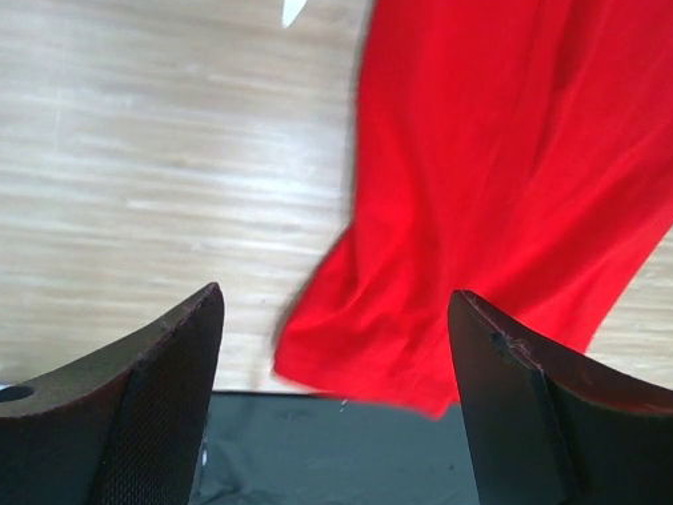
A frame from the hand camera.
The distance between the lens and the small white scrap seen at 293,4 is 0.227m.
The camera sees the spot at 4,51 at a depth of 0.221m.
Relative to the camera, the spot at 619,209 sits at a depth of 0.299m.
